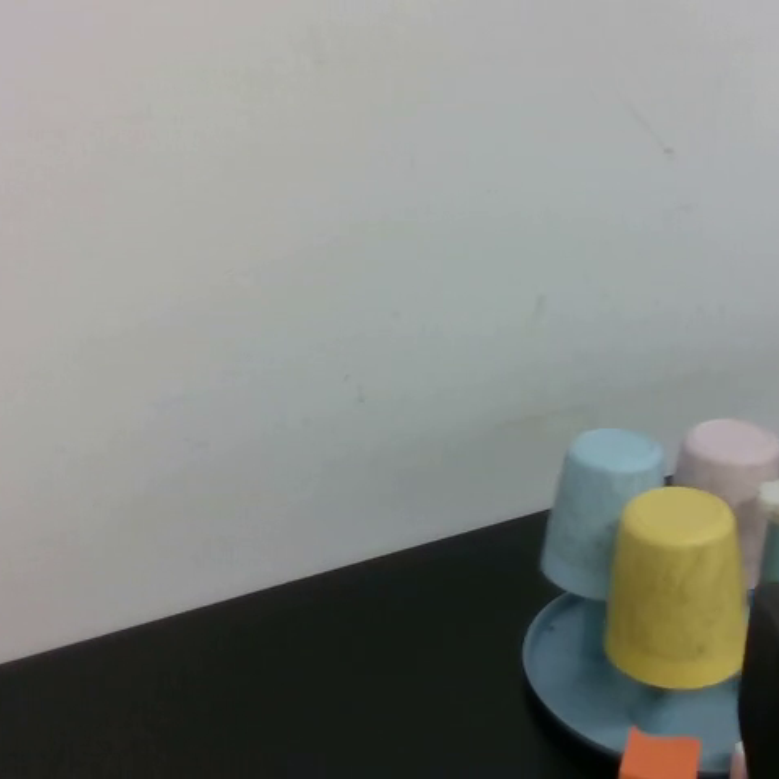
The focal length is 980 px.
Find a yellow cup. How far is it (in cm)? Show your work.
Location: (674, 589)
Edge pixels: (669, 691), (686, 487)
Apparent size = √((686 − 669)² + (691 − 487)²) = 205 px
Real size ≈ 9.6 cm
Depth = focal length × real size / apparent size = 980 × 9.6 / 205 = 45.9 cm
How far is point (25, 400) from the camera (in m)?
0.582
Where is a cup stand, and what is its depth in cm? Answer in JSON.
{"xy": [565, 666], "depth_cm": 61.4}
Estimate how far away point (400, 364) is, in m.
0.696
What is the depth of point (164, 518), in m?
0.652
